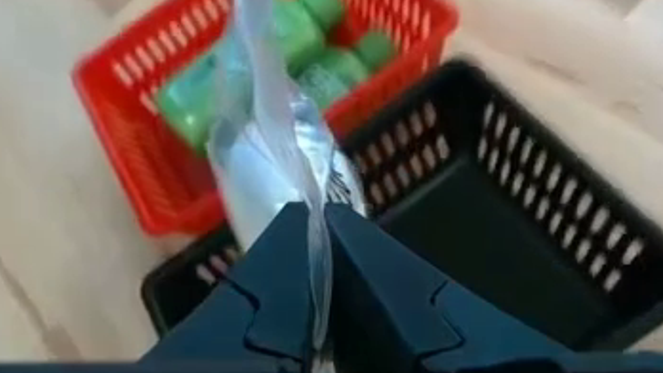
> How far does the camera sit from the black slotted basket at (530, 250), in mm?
258 millimeters
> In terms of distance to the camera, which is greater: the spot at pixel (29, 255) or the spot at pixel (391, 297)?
the spot at pixel (29, 255)
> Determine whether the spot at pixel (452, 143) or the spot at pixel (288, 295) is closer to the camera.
the spot at pixel (288, 295)
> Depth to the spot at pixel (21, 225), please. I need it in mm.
332 millimeters
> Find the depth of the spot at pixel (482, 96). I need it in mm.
240 millimeters
